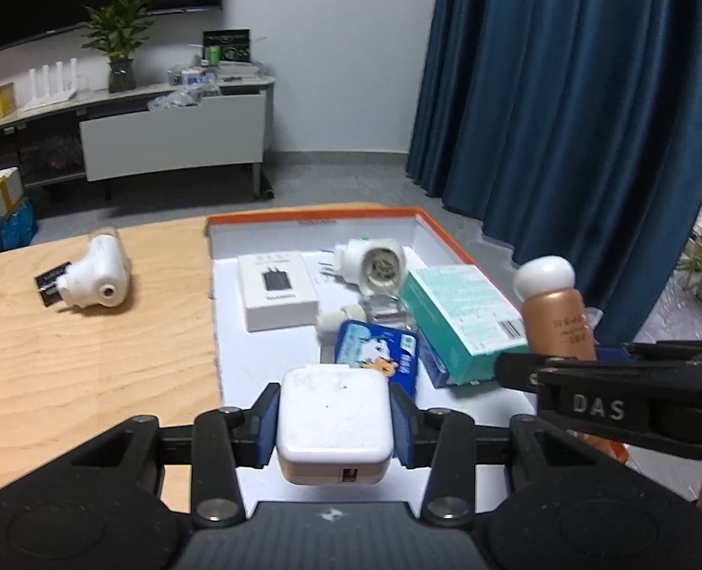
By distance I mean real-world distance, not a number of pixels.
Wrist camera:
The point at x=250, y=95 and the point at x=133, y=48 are 21 inches apart.
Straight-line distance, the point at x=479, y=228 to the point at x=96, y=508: 61 inches.
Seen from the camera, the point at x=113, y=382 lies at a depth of 10 inches.
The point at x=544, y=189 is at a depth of 43 inches.
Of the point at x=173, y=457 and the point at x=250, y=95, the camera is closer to the point at x=173, y=457.
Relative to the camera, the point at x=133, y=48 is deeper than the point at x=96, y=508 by 40 inches.
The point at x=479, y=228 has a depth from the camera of 58 inches.
